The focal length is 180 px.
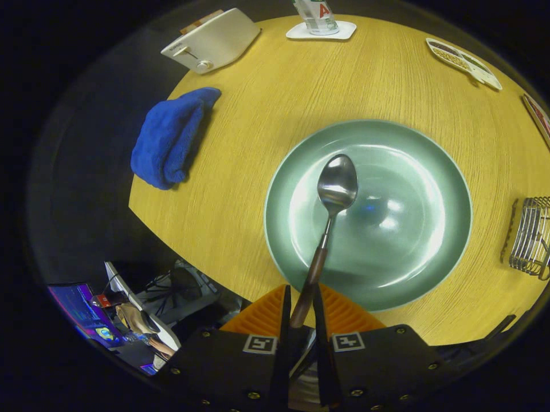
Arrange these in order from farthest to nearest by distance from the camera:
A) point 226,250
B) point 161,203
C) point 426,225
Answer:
point 161,203 > point 226,250 > point 426,225

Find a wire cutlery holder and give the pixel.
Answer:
[538, 234]

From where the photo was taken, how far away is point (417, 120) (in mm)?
137

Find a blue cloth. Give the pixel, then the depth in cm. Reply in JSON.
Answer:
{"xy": [171, 137], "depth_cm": 20.6}

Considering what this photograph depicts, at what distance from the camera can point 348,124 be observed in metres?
0.140

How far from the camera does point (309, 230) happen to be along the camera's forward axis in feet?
0.582

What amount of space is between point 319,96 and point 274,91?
69 millimetres

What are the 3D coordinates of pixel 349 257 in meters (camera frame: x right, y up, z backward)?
(0.068, -0.056, -0.156)

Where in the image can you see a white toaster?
(212, 41)

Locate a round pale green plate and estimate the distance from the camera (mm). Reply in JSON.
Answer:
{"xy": [435, 166], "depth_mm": 120}

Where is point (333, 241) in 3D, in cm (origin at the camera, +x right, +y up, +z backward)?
(5.4, -3.8, -16.4)

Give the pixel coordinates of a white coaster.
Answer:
[344,31]

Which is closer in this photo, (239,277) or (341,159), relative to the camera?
(341,159)

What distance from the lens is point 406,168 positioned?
13.9cm

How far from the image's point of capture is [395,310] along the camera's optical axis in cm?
12.1

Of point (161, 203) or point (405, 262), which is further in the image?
point (161, 203)

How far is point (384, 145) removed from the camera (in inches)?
5.63

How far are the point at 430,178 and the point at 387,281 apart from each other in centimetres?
12.3

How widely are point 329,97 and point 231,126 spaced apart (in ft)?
0.457

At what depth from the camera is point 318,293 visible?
12.4cm

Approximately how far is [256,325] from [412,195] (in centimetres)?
17.5

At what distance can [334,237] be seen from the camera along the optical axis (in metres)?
0.164

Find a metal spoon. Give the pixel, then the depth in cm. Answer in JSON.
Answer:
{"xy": [336, 186], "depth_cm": 15.7}
